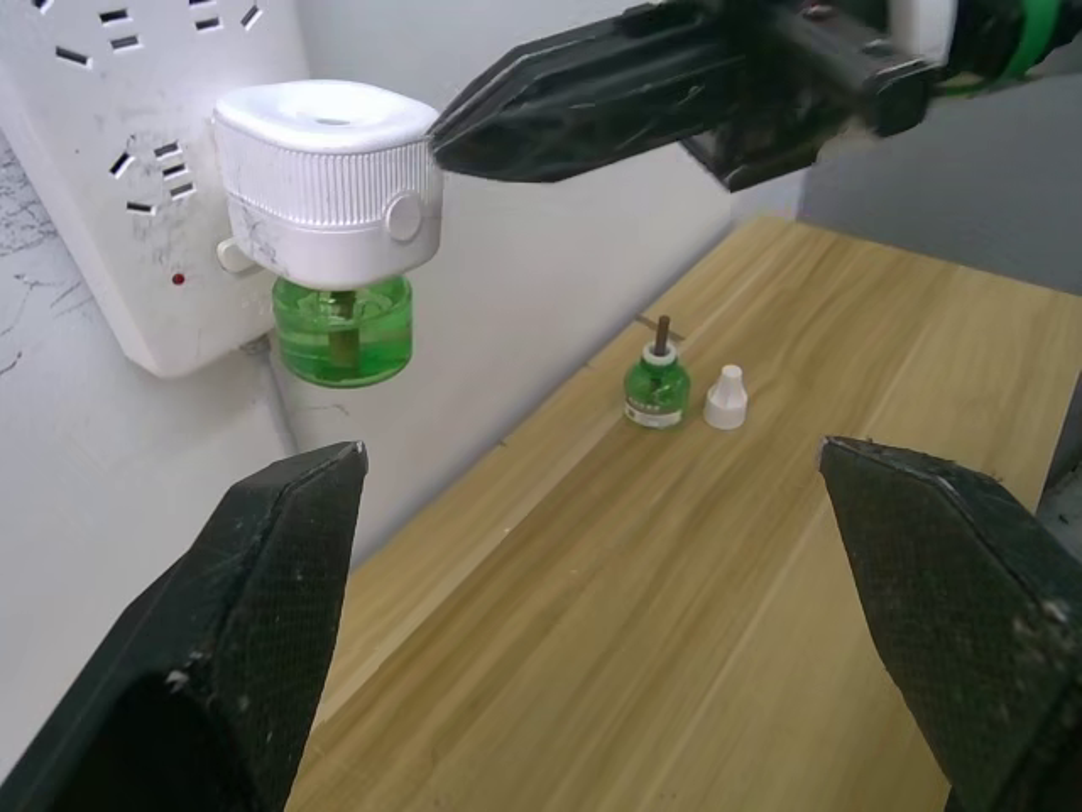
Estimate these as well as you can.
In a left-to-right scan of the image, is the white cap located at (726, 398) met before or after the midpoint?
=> After.
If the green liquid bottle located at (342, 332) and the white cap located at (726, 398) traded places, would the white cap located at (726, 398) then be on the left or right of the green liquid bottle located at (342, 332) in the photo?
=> Left.
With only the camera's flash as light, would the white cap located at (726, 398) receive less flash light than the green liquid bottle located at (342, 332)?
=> Yes.
